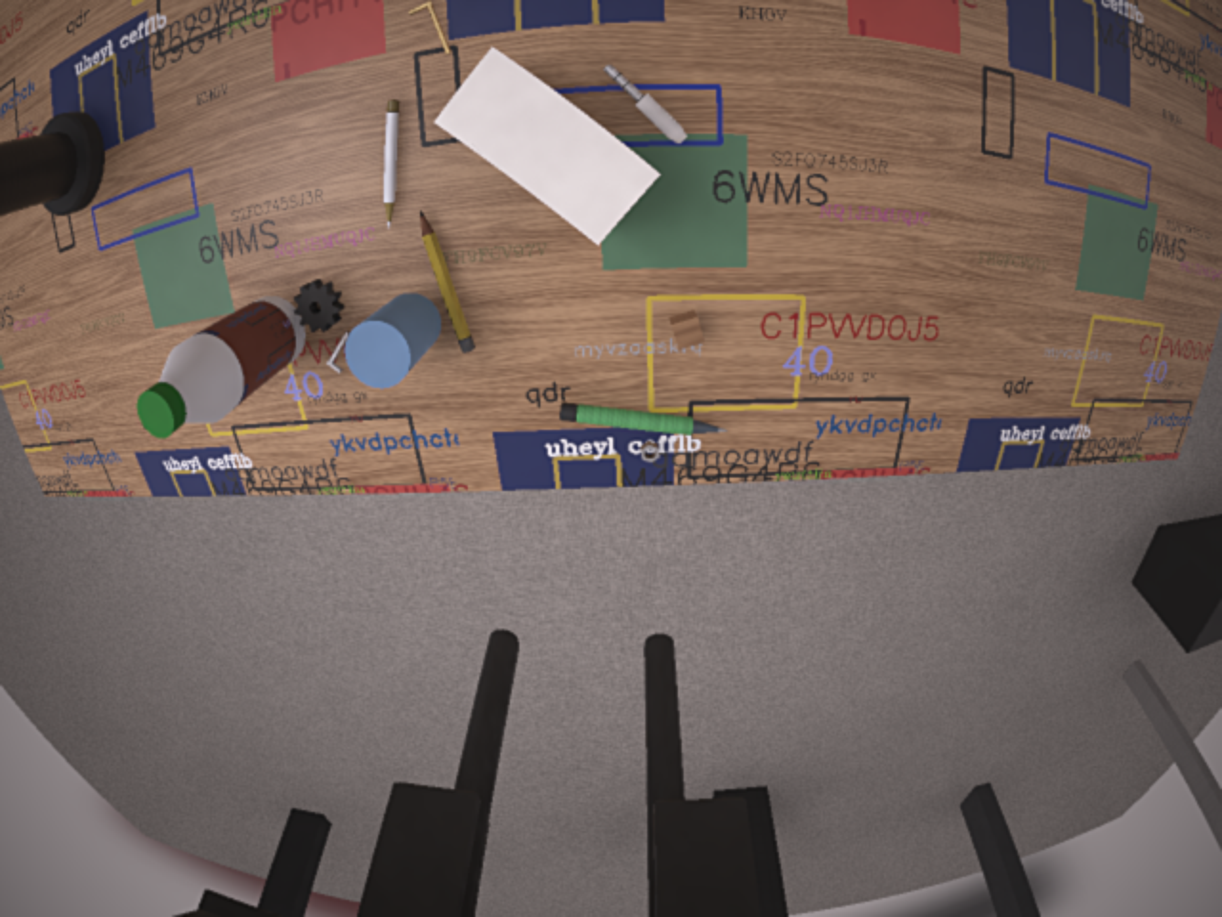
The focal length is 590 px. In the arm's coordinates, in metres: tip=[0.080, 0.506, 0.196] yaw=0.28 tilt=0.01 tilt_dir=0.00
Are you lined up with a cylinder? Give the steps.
Cylinder: at (392, 341)
Where the gripper would land: (605, 322)
Error right in the image ≈ -0.124 m
Error up in the image ≈ 0.012 m (measured parallel to the ground, though from here the point appears below the landing spot)
Image right, in the arm's axes = (cos(yaw), sin(yaw)) = (cos(0.28), sin(0.28)) = (0.961, 0.276)
Image up, in the arm's axes = (-sin(yaw), cos(yaw)) = (-0.276, 0.961)
Move = error right × image right + error up × image up = -0.124 × (0.961, 0.276) + 0.012 × (-0.276, 0.961) = (-0.122, -0.023) m
New position = tip + move = (0.080, 0.506) + (-0.122, -0.023) = (-0.042, 0.483) m
Length of the move = √((-0.122)² + (-0.023)²) = 0.124 m
Lined up (within 0.02 m)? 0.124 ≥ 0.02, so no
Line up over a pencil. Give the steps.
Pencil: at (445, 285)
Where the gripper would land: (605, 322)
Error right in the image ≈ -0.105 m
Error up in the image ≈ 0.030 m
Image right, in the arm's axes = (cos(yaw), sin(yaw)) = (cos(0.28), sin(0.28)) = (0.961, 0.276)
Image up, in the arm's axes = (-sin(yaw), cos(yaw)) = (-0.276, 0.961)
Move = error right × image right + error up × image up = -0.105 × (0.961, 0.276) + 0.030 × (-0.276, 0.961) = (-0.109, 0.000) m
New position = tip + move = (0.080, 0.506) + (-0.109, 0.000) = (-0.029, 0.506) m
Length of the move = √((-0.109)² + 0.000²) = 0.109 m
Lined up before the move (within 0.02 m)? 0.109 ≥ 0.02, so no
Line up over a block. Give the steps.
Block: at (686, 329)
Where the gripper would land: (605, 322)
Error right in the image ≈ 0.052 m
Error up in the image ≈ 0.002 m
Image right, in the arm's axes = (cos(yaw), sin(yaw)) = (cos(0.28), sin(0.28)) = (0.961, 0.276)
Image up, in the arm's axes = (-sin(yaw), cos(yaw)) = (-0.276, 0.961)
Move = error right × image right + error up × image up = 0.052 × (0.961, 0.276) + 0.002 × (-0.276, 0.961) = (0.049, 0.016) m
New position = tip + move = (0.080, 0.506) + (0.049, 0.016) = (0.129, 0.522) m
Length of the move = √(0.049² + 0.016²) = 0.052 m
Lined up before the move (within 0.02 m)? 0.052 ≥ 0.02, so no
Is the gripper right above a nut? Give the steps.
Nut: at (646, 455)
Where the gripper would land: (605, 322)
Error right in the image ≈ 0.030 m
Error up in the image ≈ -0.100 m
Image right, in the arm's axes = (cos(yaw), sin(yaw)) = (cos(0.28), sin(0.28)) = (0.961, 0.276)
Image up, in the arm's axes = (-sin(yaw), cos(yaw)) = (-0.276, 0.961)
Move = error right × image right + error up × image up = 0.030 × (0.961, 0.276) + (-0.100) × (-0.276, 0.961) = (0.056, -0.088) m
New position = tip + move = (0.080, 0.506) + (0.056, -0.088) = (0.136, 0.418) m
Length of the move = √(0.056² + (-0.088)²) = 0.104 m
Lined up (within 0.02 m)? 0.104 ≥ 0.02, so no
